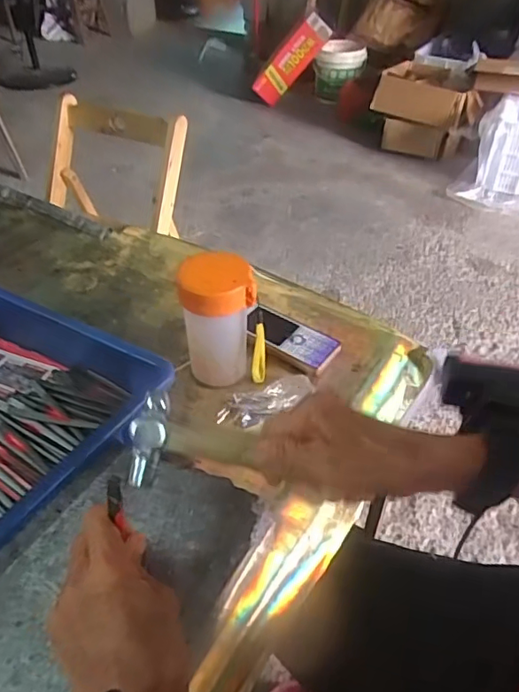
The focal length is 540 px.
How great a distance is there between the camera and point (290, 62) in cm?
264.5

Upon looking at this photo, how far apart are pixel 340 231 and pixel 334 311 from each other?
1.300 metres

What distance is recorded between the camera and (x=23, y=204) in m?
0.836

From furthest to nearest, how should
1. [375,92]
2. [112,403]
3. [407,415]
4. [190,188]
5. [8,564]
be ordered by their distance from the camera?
[375,92] > [190,188] > [407,415] > [112,403] > [8,564]

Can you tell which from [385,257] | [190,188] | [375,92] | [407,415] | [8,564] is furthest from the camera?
[375,92]

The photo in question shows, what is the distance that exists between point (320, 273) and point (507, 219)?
756 mm

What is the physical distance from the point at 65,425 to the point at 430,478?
32.4 centimetres

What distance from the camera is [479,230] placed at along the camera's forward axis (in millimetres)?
1848

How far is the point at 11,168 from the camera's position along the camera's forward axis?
2.055 metres

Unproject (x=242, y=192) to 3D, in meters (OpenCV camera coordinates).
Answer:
(-0.065, -0.579, 2.030)

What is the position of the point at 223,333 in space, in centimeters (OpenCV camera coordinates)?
(-3.6, -1.3, 54.3)

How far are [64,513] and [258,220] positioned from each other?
64.50 inches

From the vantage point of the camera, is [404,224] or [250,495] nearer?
[250,495]

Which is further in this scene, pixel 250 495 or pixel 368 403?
pixel 368 403

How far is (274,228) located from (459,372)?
1.608 m

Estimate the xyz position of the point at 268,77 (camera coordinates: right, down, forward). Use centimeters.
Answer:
(4.6, -133.2, 267.1)

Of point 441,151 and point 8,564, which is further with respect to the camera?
point 441,151

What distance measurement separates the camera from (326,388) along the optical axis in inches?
22.08

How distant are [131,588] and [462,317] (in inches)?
55.58

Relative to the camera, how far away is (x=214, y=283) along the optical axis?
19.25 inches

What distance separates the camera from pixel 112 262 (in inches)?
29.13

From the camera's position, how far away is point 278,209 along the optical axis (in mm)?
1988

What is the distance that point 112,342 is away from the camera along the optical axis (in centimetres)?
51.3
